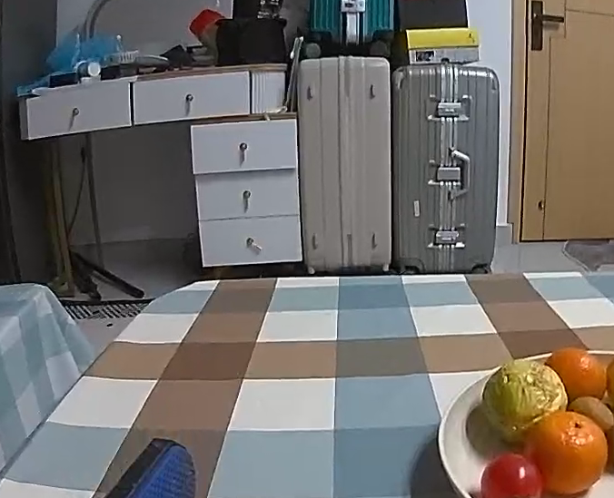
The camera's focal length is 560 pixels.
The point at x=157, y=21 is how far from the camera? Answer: Close to 252.8 cm.
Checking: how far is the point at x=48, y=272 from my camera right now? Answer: It's about 246.1 cm away.
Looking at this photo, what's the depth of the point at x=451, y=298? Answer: The depth is 56.0 cm.
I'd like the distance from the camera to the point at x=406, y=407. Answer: Its depth is about 37.2 cm.
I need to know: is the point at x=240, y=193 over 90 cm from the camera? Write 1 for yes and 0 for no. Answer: 1
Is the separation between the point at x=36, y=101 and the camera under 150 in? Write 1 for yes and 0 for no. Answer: 1
